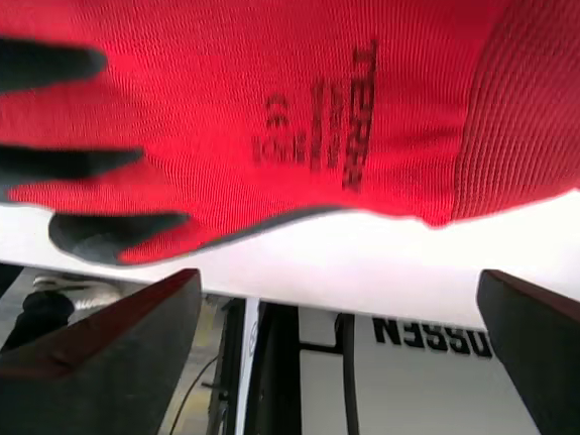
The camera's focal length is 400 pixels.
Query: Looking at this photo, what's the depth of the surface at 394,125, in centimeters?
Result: 10.0cm
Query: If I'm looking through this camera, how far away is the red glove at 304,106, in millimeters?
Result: 101mm
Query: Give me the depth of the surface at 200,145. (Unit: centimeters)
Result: 10.9cm
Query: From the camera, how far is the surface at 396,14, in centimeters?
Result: 8.5cm
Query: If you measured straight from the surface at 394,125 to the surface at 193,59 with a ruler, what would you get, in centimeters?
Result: 5.2cm
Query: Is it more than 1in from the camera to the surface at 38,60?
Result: yes
